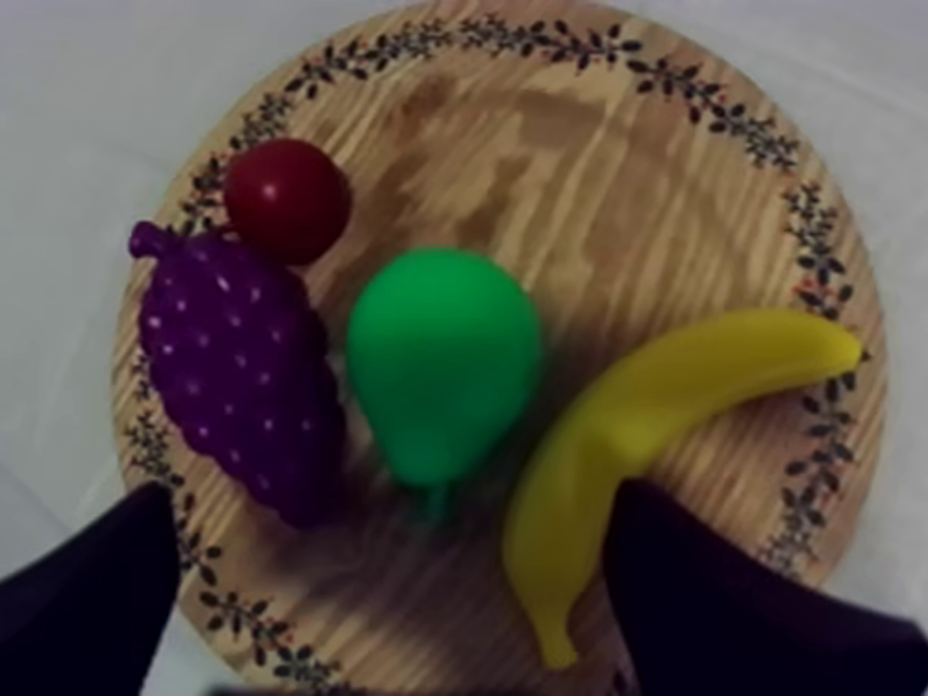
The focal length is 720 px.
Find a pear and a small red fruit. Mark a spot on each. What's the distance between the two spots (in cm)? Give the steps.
Pear: at (445, 361), depth: about 23.4 cm
Small red fruit: at (286, 200), depth: about 27.2 cm
Difference across the image: about 8.6 cm
Depth difference = 27.2 - 23.4 = 3.8 cm
Straight-line distance = sqrt(difference across the image^2 + depth difference^2) = sqrt(8.6^2 + 3.8^2) = 9.4 cm
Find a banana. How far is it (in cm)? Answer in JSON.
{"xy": [647, 435], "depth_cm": 23.3}
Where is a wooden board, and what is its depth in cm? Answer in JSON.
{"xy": [647, 184], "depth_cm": 27.5}
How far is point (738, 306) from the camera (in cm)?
25.6
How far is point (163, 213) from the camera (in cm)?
32.1
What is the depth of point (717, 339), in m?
0.235
